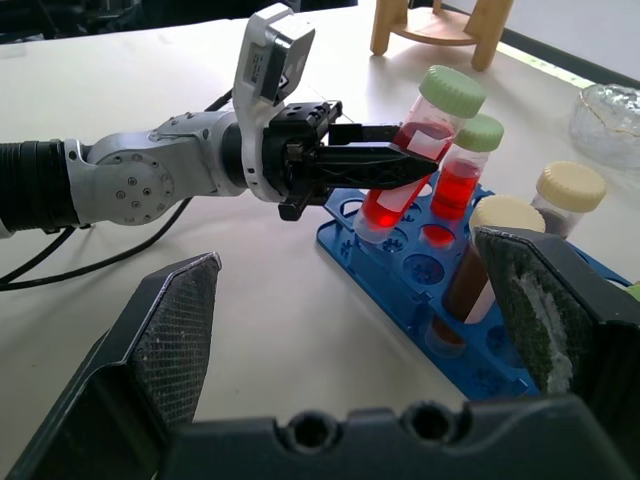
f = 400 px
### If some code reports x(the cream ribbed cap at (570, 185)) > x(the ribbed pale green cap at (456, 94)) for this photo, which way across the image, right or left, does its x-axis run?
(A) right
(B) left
A

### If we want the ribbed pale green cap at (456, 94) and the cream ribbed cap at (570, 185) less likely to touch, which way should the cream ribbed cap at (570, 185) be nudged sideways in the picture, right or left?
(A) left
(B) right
B

